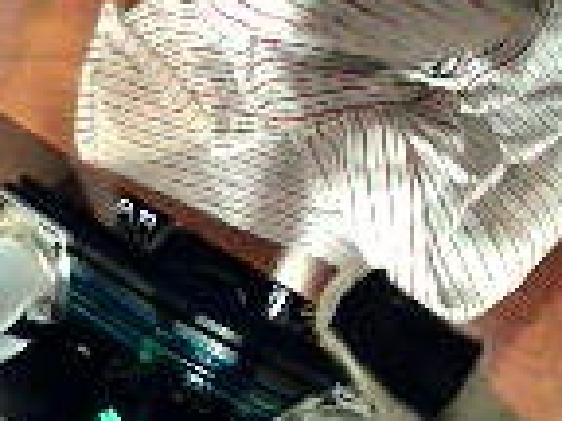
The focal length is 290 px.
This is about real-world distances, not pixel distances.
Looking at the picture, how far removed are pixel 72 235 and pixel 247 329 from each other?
219 mm

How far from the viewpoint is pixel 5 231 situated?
25.7 centimetres

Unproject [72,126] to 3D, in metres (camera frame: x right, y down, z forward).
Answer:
(-0.138, -0.059, 0.162)

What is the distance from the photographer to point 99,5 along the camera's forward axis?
5.08 inches

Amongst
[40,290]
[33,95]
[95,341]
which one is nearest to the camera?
[33,95]

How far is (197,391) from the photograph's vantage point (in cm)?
35.2

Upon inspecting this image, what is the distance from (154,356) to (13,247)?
0.742ft

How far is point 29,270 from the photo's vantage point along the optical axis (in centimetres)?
25.0

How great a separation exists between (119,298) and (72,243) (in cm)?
8.4

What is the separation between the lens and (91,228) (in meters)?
0.291

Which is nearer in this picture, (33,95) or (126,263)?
(33,95)

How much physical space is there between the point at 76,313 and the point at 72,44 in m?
0.346

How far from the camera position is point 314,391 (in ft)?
1.036

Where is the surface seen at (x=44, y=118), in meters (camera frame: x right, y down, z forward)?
(-0.164, -0.069, 0.161)

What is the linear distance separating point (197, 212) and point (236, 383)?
0.868 feet

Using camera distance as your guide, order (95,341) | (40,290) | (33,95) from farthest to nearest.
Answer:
(95,341), (40,290), (33,95)

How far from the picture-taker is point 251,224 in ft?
0.558

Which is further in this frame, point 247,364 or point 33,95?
point 247,364

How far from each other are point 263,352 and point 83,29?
0.331 m

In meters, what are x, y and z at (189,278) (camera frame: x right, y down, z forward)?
(-0.102, 0.078, 0.317)

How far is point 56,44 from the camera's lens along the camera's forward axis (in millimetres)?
139

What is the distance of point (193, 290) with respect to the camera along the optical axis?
305 millimetres
